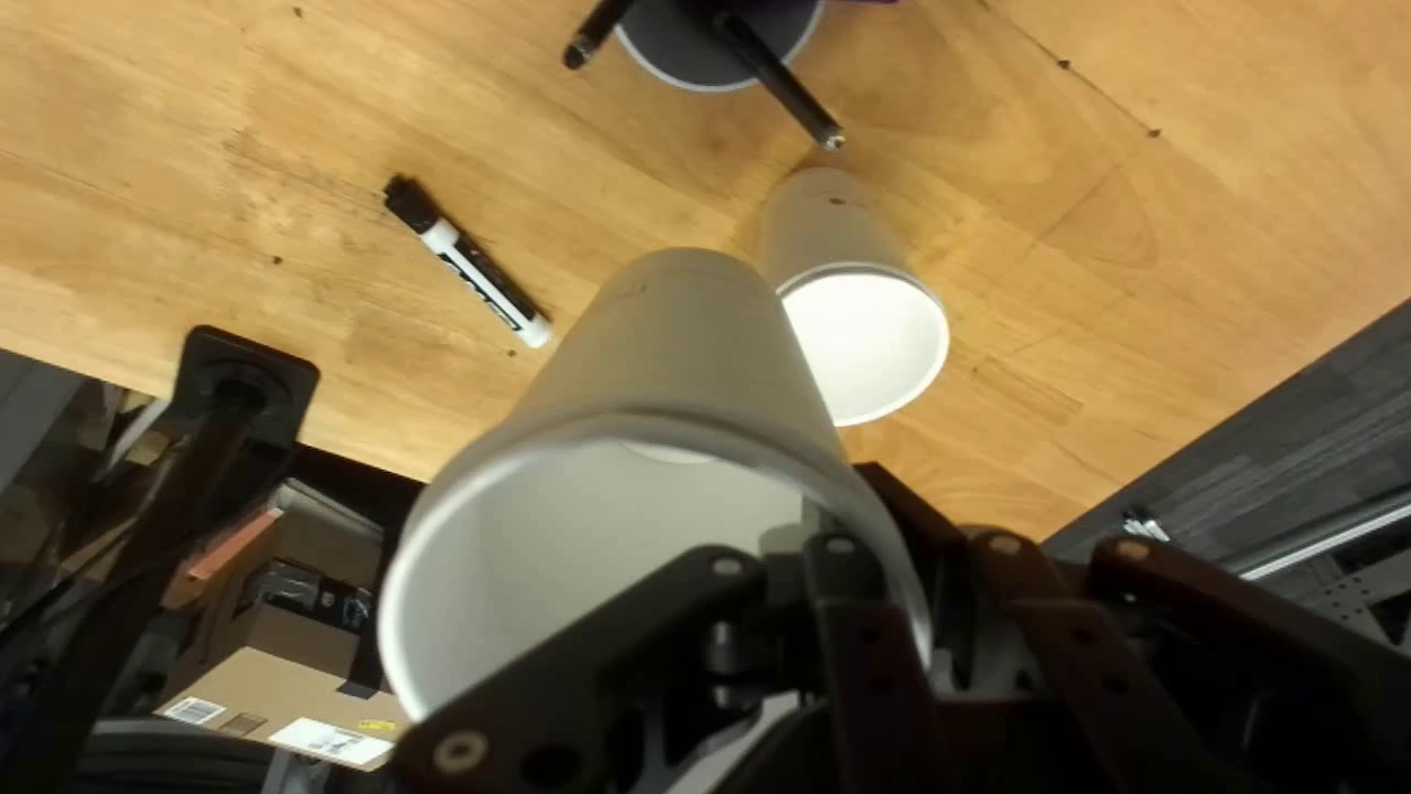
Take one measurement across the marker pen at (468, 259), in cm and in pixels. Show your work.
Real size ≈ 11.9 cm
Edges: (389, 180), (547, 339)
Size in pixels = √((547 - 389)² + (339 - 180)²) = 224 px
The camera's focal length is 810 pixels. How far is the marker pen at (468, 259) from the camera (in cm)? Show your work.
Depth = focal length · real size / size in pixels = 810 · 11.9 / 224 = 43.0 cm
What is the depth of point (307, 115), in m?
0.394
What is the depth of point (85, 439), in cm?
164.8
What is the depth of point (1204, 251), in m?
0.465
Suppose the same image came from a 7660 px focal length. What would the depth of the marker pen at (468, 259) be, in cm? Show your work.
Depth = focal length · real size / size in pixels = 7660 · 11.9 / 224 = 406.9 cm
